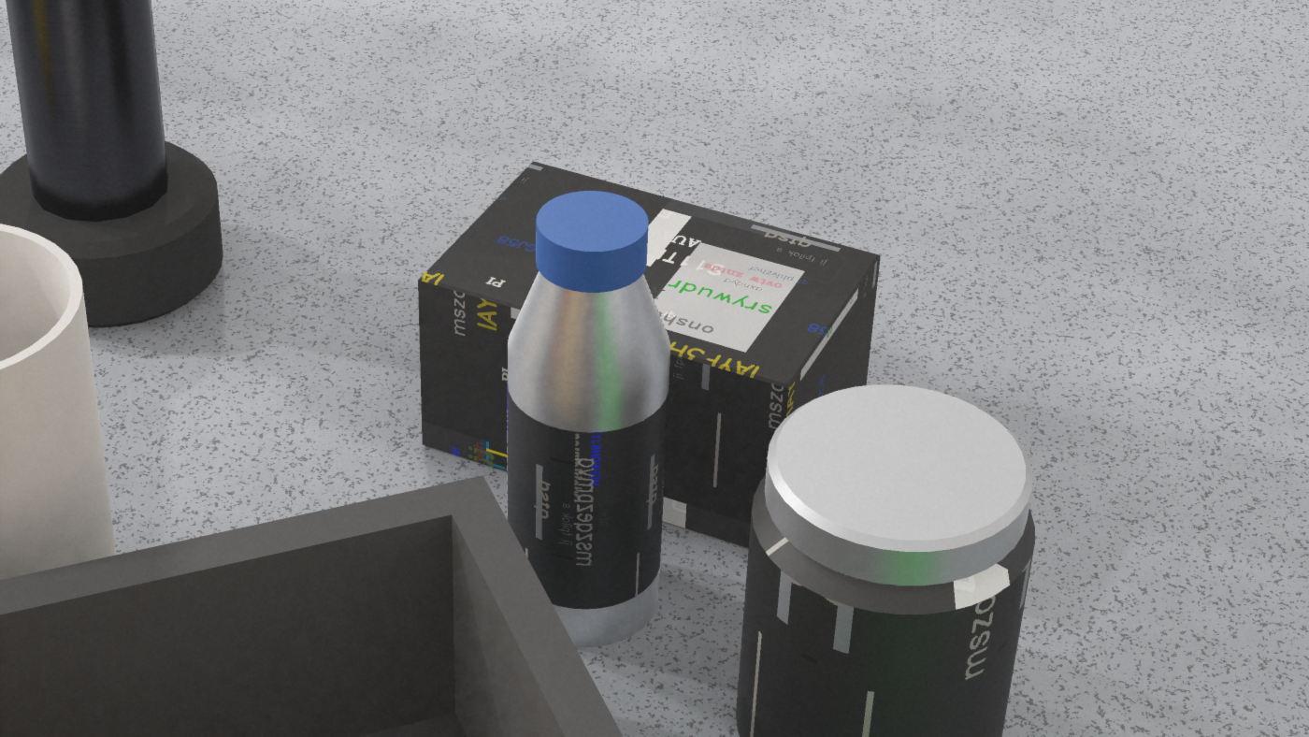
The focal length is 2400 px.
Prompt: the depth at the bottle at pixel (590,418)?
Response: Roughly 65.0cm from the viewpoint.

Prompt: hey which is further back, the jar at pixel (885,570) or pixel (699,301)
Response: pixel (699,301)

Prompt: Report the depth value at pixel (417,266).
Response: It's 85.7cm away.

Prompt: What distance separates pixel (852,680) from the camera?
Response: 61.4cm, roughly.

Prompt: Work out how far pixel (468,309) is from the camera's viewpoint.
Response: The camera is 73.3cm from pixel (468,309).

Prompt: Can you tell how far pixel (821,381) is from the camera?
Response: It's 72.9cm away.

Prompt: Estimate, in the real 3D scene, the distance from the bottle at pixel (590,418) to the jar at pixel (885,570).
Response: The distance is about 10.0cm.

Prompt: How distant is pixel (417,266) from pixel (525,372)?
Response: The distance is about 21.5cm.

